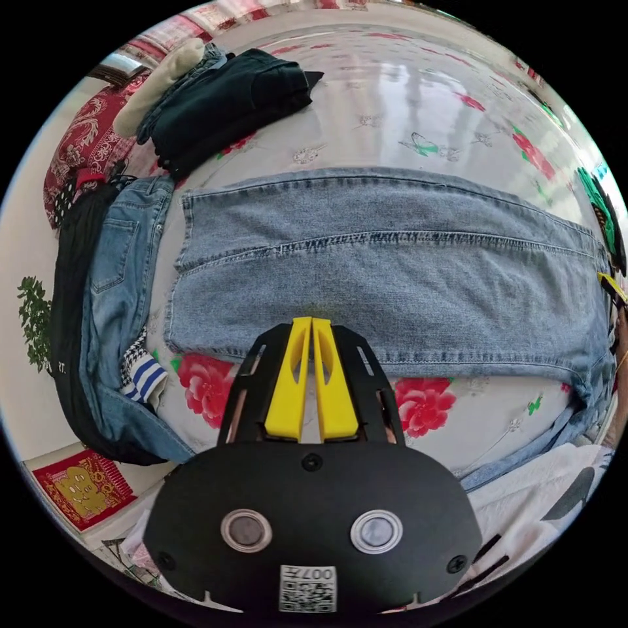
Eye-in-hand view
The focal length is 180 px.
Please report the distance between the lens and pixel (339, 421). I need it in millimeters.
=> Somewhere near 63 millimeters.
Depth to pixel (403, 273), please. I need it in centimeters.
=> 15.5 centimeters.
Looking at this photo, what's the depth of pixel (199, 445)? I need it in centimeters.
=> Its depth is about 22.3 centimeters.
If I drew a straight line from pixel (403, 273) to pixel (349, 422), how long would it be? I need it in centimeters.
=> Looks like 14.0 centimeters.
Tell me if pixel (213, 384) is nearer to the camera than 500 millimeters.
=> yes
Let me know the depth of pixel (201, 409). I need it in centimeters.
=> The camera is 22.0 centimeters from pixel (201, 409).
